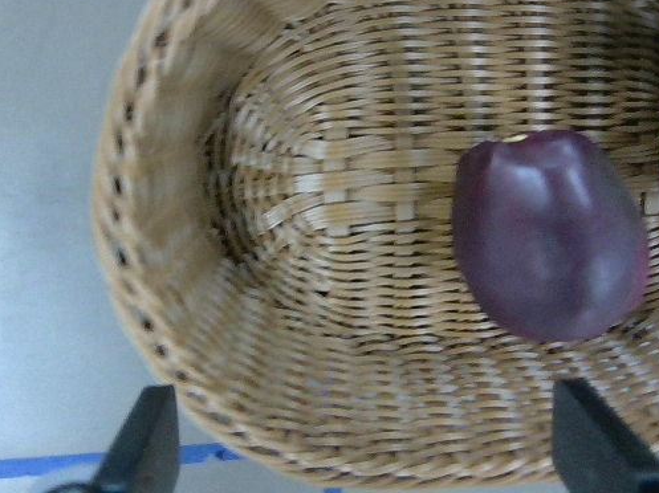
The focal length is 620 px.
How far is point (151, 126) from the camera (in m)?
0.223
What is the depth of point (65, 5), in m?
0.270
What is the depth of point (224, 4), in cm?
22.3
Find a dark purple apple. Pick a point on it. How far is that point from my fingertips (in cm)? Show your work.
Where the fingertips would meet: at (360, 396), depth ≈ 16.0 cm
Dark purple apple: at (546, 221), depth ≈ 23.9 cm
Forward = object depth - fingertip depth = 23.9 - 16.0 = 7.9 cm
Right of the fingertips ≈ 7.8 cm
Down from the fingertips ≈ -3.9 cm
Distance = √(forward² + right² + down²) = √(7.9² + 7.8² + (-3.9)²) = 11.8 cm
